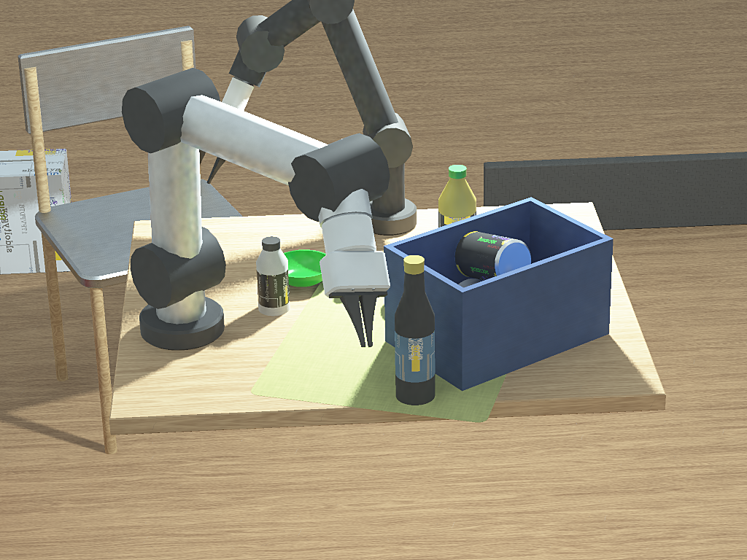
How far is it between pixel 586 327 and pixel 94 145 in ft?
10.91

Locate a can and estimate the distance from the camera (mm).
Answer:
(489, 255), 3019 mm

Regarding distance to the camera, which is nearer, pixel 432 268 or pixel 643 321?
pixel 432 268

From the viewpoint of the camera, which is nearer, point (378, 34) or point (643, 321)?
point (643, 321)

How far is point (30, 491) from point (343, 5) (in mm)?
1610

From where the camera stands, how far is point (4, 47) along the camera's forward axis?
22.784ft

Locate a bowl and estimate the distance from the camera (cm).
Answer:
(304, 267), 332.4 cm

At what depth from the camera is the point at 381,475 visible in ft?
14.36

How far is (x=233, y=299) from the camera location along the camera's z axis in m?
3.24

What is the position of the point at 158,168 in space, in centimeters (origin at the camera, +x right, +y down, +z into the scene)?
(-33.0, -17.2, 296.9)

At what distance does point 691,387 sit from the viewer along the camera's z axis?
15.421 ft

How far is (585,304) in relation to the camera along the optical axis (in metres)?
3.05

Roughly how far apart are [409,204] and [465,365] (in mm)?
611

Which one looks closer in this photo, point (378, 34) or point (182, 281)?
point (182, 281)

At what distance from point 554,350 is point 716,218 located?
2565 mm

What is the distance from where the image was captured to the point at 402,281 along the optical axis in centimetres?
300.7

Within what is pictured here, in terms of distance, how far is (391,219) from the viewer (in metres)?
3.43

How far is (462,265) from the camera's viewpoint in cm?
307.6

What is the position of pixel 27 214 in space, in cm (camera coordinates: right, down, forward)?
(-93.7, -17.9, 523.4)
